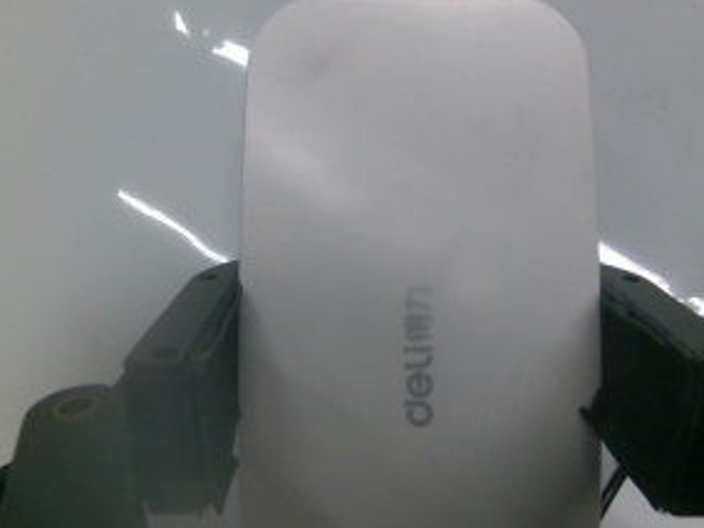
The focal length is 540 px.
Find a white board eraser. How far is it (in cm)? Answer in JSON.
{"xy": [420, 350], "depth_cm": 8.6}
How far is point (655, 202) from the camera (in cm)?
14.4
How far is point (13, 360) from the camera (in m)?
0.160
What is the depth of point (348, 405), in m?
0.086
